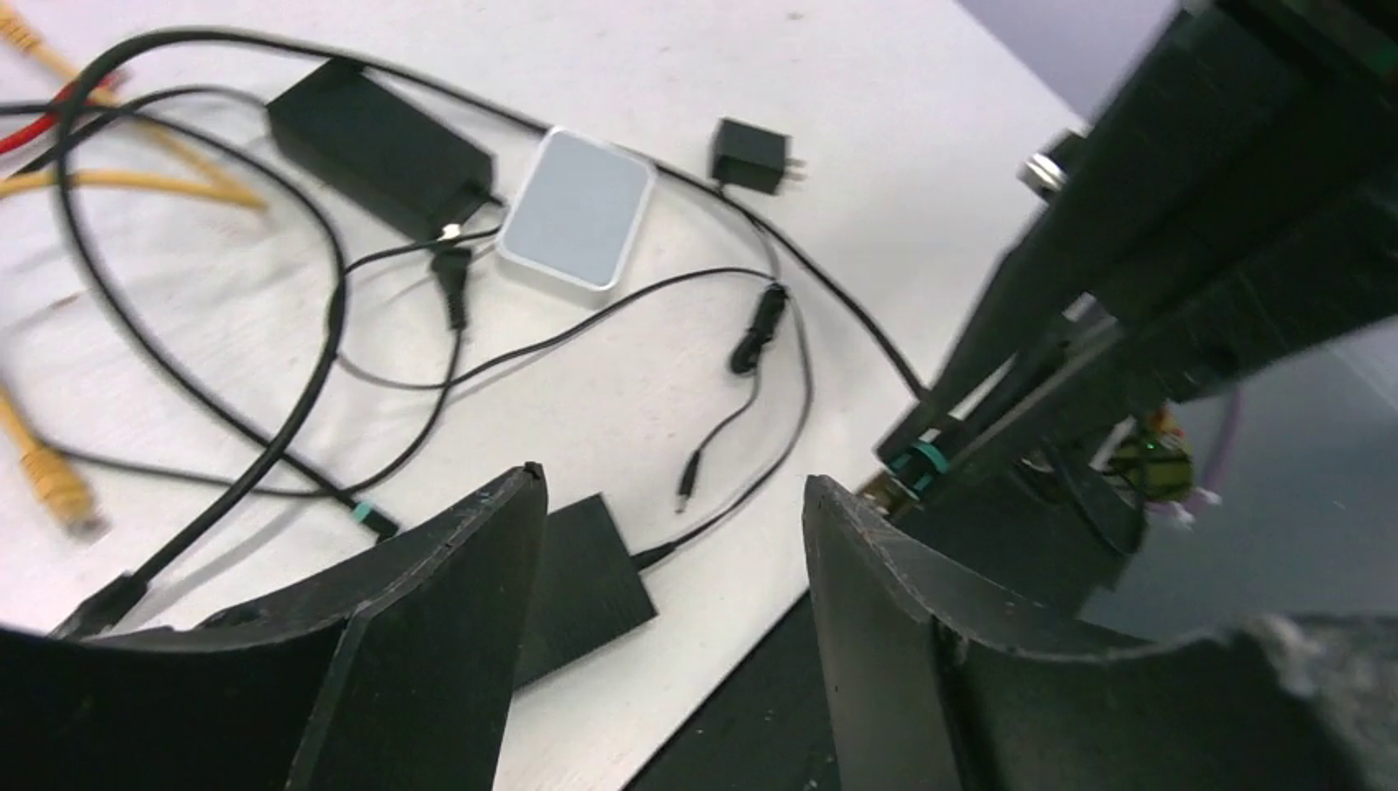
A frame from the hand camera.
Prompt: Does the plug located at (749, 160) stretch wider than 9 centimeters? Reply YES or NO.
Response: NO

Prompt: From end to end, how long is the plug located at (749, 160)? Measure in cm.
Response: 5.7 centimeters

